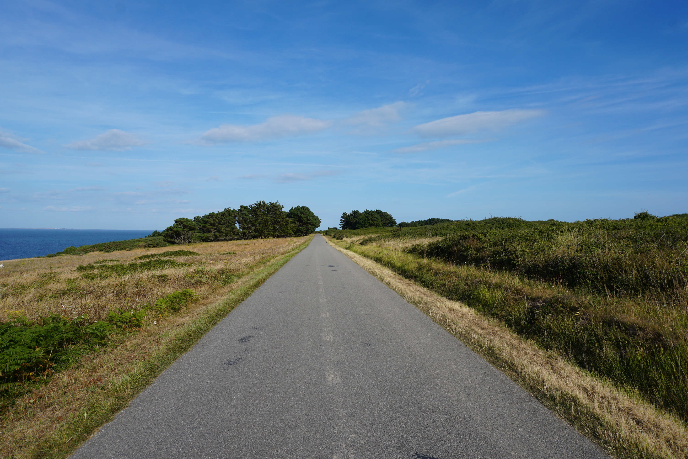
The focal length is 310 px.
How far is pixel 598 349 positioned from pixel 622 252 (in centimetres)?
482

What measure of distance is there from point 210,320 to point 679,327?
885 centimetres

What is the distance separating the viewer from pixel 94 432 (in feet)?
10.6

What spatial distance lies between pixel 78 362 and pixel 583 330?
889 cm

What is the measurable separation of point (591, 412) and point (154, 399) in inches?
202

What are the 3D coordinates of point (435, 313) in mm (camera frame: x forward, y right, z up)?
(7902, 2341, -2158)

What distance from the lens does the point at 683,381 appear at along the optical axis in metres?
3.93

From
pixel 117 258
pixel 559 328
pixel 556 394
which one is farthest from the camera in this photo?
pixel 117 258

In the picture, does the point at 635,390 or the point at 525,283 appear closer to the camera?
the point at 635,390

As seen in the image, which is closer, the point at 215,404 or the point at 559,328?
the point at 215,404

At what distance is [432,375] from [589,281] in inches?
256

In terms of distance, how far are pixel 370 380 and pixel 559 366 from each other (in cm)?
300

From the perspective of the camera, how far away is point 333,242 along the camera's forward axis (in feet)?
216

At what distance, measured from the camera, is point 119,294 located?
9375 mm

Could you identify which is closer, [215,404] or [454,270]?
[215,404]

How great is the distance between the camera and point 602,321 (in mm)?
5777

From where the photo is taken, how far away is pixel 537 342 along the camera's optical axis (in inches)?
237

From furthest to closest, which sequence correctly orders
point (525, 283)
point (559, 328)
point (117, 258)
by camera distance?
point (117, 258) → point (525, 283) → point (559, 328)

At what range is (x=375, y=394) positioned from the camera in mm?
3879

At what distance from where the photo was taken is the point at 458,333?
641 centimetres

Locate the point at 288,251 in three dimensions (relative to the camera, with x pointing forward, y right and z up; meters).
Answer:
(33.50, -5.98, -2.41)

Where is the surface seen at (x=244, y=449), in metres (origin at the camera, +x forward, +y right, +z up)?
(2.84, -0.92, -2.03)

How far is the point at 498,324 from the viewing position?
7133 mm
